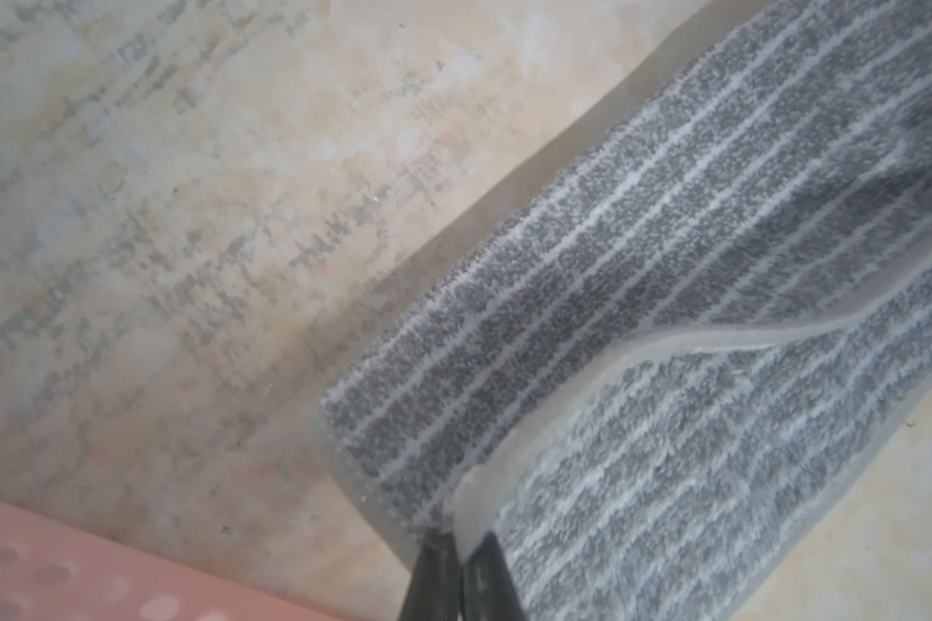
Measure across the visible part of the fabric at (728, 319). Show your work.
Actual size ≈ 14.0 cm
Opposite edges: (581, 156), (860, 465)
Apparent size = √((860 − 581)² + (465 − 156)²) = 416 px
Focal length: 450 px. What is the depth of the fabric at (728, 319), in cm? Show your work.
Depth = focal length × actual size / apparent size = 450 × 14.0 / 416 = 15.1 cm
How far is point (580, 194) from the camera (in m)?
0.148
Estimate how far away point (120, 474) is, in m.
0.138
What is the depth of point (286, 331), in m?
0.145
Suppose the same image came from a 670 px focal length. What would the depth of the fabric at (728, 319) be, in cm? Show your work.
Depth = focal length × actual size / apparent size = 670 × 14.0 / 416 = 22.5 cm
